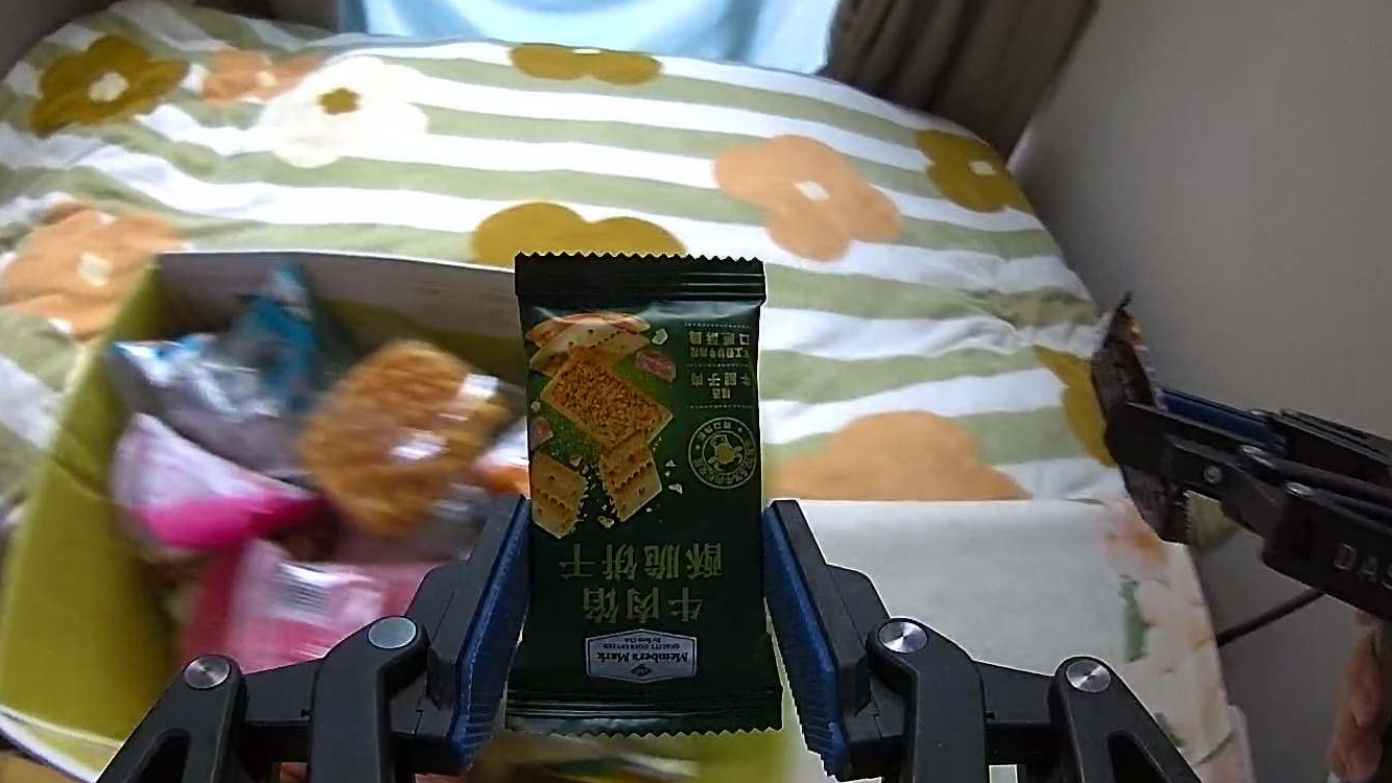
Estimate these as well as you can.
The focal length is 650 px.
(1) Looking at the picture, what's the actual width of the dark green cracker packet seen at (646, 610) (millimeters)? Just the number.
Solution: 44
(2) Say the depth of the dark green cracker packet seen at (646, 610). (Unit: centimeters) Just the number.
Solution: 12
